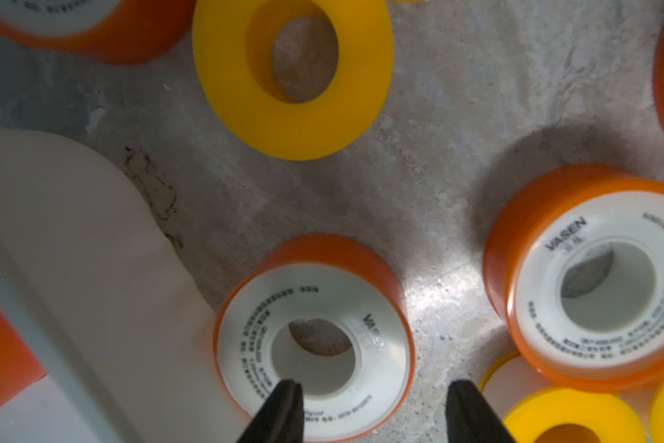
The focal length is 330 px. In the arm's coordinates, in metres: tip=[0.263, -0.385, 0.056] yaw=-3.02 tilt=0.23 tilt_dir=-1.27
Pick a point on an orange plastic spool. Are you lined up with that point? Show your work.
Orange plastic spool: at (603, 337)
Where the gripper would land: (377, 347)
Gap right in the picture: about 0.079 m
Gap up in the picture: about 0.002 m
Picture right, in the arm's axes = (cos(yaw), sin(yaw)) = (cos(-3.02), sin(-3.02)) = (-0.993, -0.121)
Picture up, in the arm's axes = (-sin(yaw), cos(yaw)) = (0.121, -0.993)
Move = gap right * picture right + gap up * picture up = 0.079 * (-0.993, -0.121) + 0.002 * (0.121, -0.993) = (-0.078, -0.012) m
Target = tip + move = (0.263, -0.385) + (-0.078, -0.012) = (0.185, -0.397) m
Length of the move = sqrt((-0.078)^2 + (-0.012)^2) = 0.079 m
Lined up (within 0.02 m)? 0.079 >= 0.02, so no
